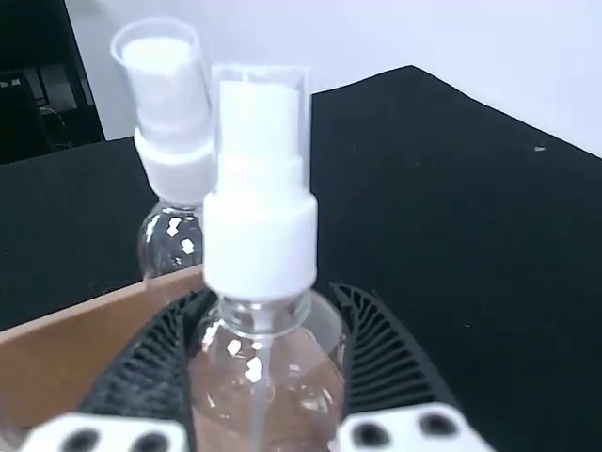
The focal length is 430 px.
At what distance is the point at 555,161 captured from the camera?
303 millimetres

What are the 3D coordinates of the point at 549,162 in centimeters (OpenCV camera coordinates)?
(17.9, -4.2, 30.2)

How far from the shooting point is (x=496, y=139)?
12.73 inches

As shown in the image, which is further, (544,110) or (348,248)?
(544,110)

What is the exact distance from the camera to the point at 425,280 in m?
0.229

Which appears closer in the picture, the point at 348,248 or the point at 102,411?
the point at 102,411

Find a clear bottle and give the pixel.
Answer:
(262, 372)

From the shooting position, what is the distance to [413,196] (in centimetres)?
28.0

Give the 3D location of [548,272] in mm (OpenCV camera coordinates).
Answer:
(136, 27, 230)

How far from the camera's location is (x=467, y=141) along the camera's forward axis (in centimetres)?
32.3

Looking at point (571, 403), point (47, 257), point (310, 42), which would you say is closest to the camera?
point (571, 403)

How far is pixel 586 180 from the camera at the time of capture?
0.285 meters

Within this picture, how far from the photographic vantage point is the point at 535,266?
0.233 meters

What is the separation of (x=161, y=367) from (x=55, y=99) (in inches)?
63.53

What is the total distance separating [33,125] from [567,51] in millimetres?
1504

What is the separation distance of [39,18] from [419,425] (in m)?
1.562

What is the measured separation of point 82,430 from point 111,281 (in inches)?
6.76

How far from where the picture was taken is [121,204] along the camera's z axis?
10.86 inches
